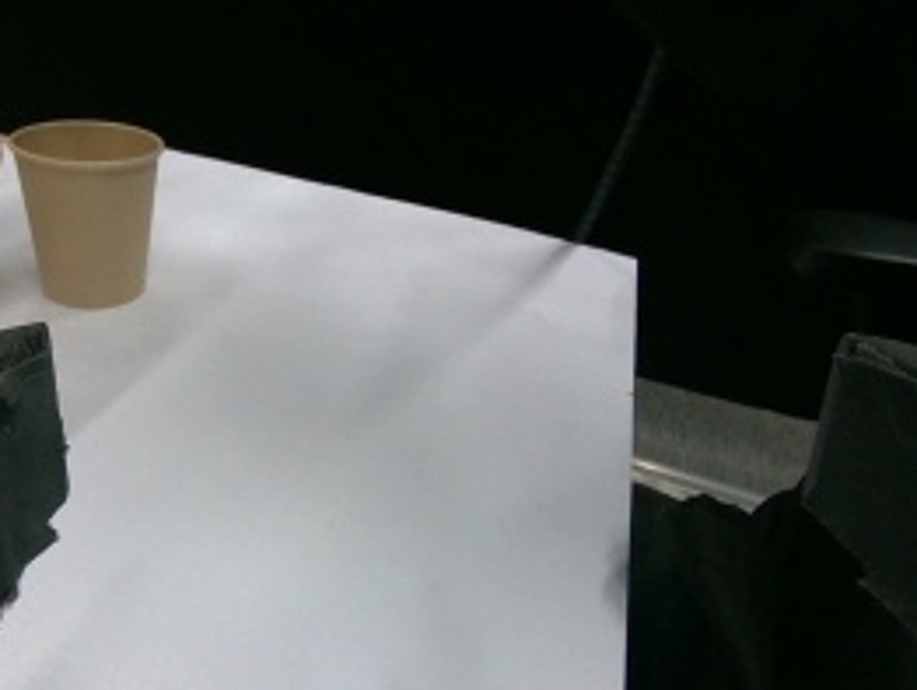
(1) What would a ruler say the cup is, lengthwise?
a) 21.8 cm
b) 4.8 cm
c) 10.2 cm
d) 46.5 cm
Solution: c
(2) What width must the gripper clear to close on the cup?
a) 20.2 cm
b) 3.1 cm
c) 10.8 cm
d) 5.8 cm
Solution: d
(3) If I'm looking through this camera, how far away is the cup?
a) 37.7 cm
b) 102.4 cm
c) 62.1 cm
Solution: a
